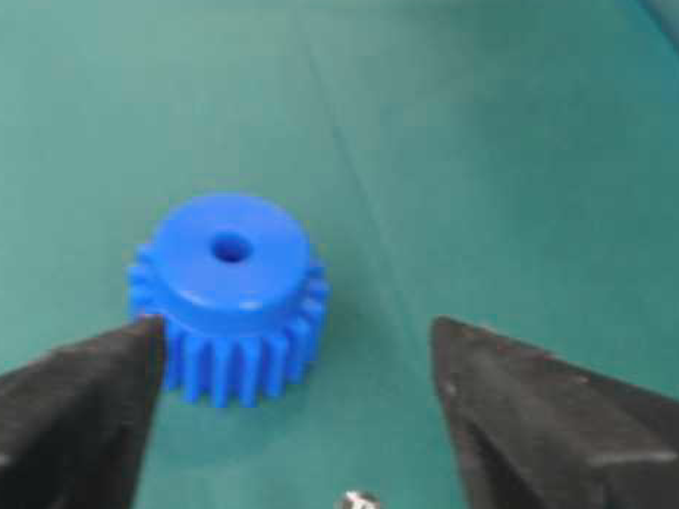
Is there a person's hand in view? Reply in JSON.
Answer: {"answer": "no"}
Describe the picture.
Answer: A blue plastic gear with a hole in its center sits on a green surface, with two dark, blurry gripper fingers at the bottom of the view.
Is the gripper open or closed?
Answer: It is open.
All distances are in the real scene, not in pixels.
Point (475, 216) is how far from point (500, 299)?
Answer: about 44 millimetres
